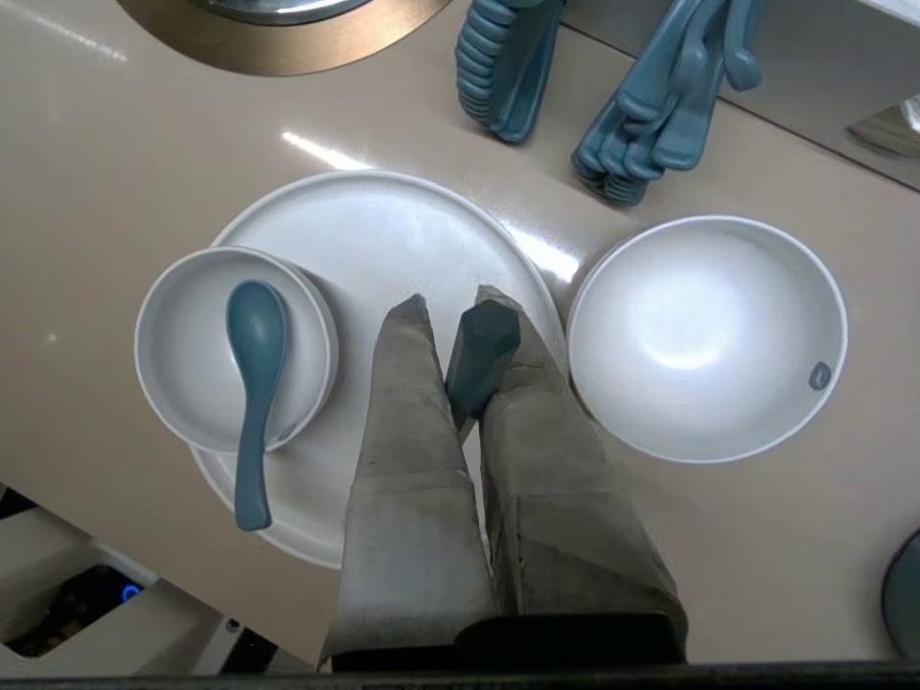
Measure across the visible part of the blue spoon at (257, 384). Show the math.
Real size ≈ 14.1 cm
Edges: (257, 281), (257, 530)
Size in pixels = 530 − 281 = 249 px
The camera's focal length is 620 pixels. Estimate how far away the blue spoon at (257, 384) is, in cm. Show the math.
Depth = focal length × real size ÷ size in pixels = 620 × 14.1 ÷ 249 = 35.1 cm
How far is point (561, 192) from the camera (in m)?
0.355
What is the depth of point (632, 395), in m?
0.316
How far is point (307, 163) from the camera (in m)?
0.385
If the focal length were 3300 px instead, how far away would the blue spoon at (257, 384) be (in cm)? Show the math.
Depth = focal length × real size ÷ size in pixels = 3300 × 14.1 ÷ 249 = 186.9 cm
